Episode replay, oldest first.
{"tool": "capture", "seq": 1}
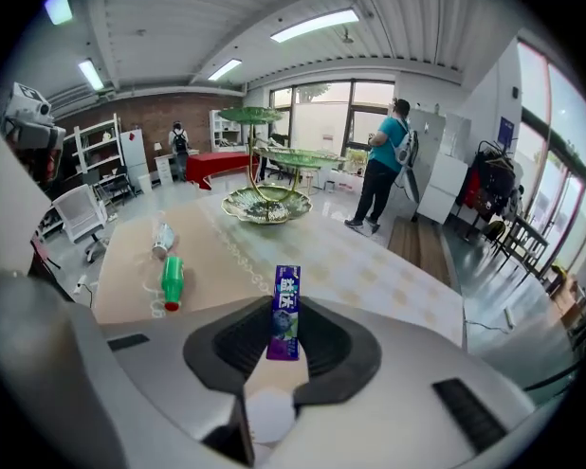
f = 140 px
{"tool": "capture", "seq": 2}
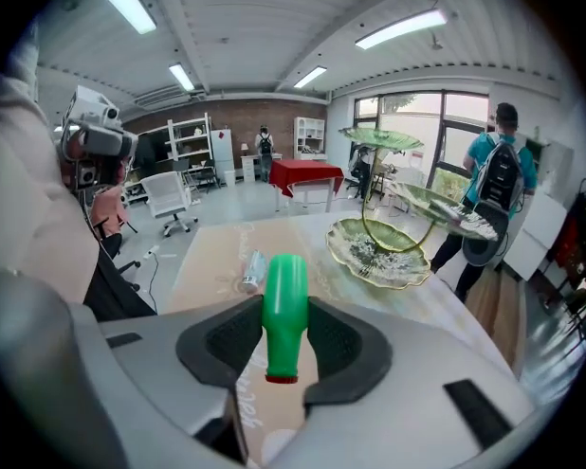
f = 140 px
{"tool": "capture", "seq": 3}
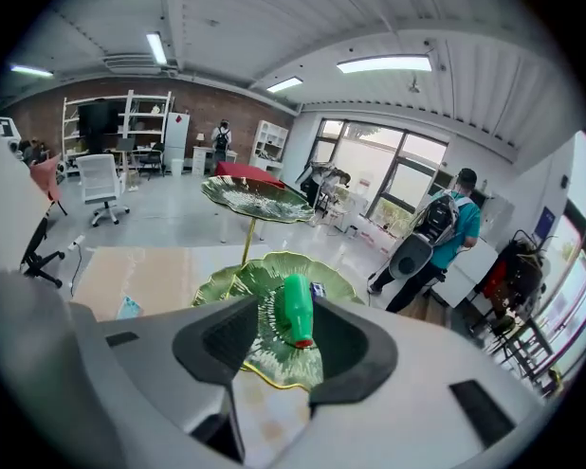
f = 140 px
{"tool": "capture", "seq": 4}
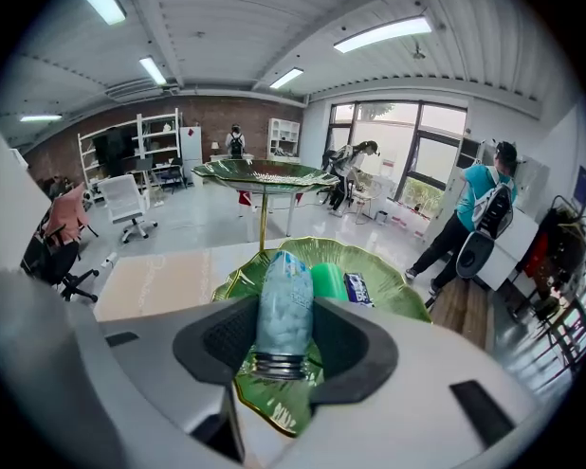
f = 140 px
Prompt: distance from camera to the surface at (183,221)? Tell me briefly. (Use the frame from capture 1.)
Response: Roughly 0.346 meters.

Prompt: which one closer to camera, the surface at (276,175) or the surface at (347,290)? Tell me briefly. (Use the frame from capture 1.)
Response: The surface at (347,290), it seems.

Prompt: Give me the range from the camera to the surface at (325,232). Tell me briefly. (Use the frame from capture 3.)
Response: It's about 2.768 meters away.

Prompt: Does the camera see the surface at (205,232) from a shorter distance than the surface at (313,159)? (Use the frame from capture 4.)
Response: Yep

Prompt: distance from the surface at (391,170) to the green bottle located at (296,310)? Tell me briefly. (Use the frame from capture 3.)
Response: approx 3.470 meters

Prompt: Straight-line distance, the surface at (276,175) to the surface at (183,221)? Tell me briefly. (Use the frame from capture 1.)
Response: Close to 3.857 meters.

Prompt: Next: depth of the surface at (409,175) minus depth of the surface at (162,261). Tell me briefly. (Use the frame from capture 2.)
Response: I'd say 0.878 meters.

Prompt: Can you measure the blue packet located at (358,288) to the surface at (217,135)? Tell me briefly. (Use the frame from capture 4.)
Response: ~4.880 meters

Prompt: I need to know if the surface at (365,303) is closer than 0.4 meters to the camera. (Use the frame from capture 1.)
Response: Yep

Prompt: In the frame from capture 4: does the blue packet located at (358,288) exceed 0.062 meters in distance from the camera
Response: Yep

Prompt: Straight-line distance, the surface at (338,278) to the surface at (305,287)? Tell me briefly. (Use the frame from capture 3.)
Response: Straight line: 0.089 meters.

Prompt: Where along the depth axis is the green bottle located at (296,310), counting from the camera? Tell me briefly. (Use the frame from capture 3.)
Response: About 0.164 meters from the camera.

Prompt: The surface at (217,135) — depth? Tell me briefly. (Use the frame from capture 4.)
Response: Roughly 3.326 meters from the viewpoint.

